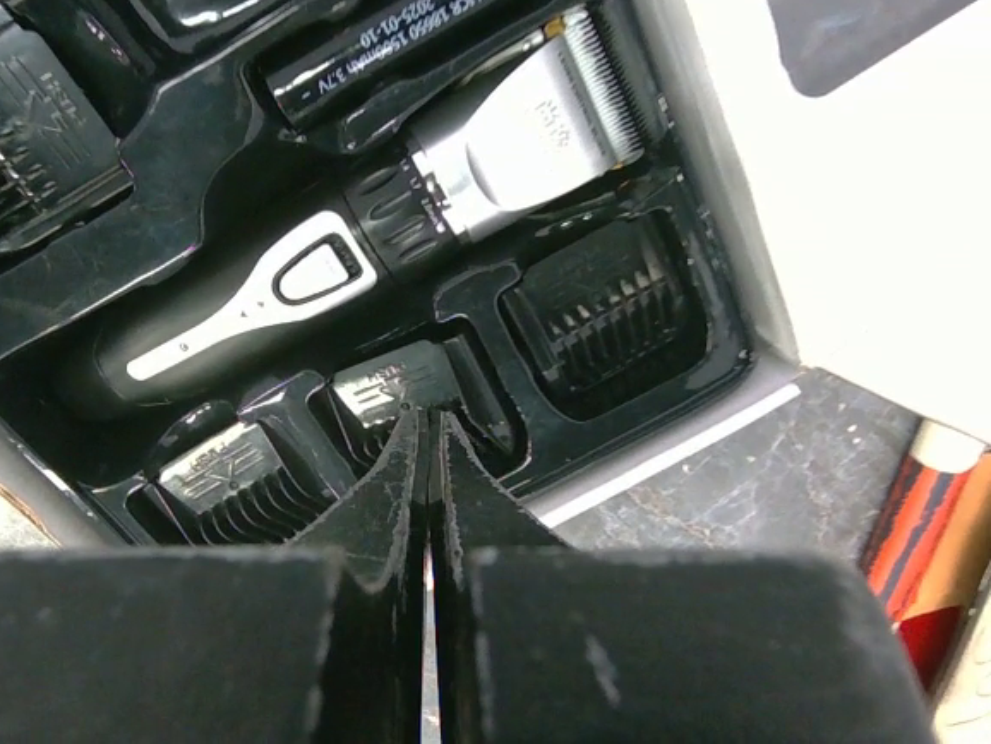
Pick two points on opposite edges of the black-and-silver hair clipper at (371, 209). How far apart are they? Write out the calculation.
True size ≈ 17.6 cm
Opposite edges: (63, 375), (621, 76)
Size in the image = sqrt((621 - 63)^2 + (375 - 76)^2) = 633 px
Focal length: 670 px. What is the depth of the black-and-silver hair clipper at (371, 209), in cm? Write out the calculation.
Distance = focal length * true size / size in the image = 670 * 17.6 / 633 = 18.6 cm
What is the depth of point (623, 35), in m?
0.166
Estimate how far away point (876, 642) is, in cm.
3.1
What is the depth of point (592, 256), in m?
0.187
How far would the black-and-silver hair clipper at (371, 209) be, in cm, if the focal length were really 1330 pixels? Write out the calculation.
Distance = focal length * true size / size in the image = 1330 * 17.6 / 633 = 37.0 cm
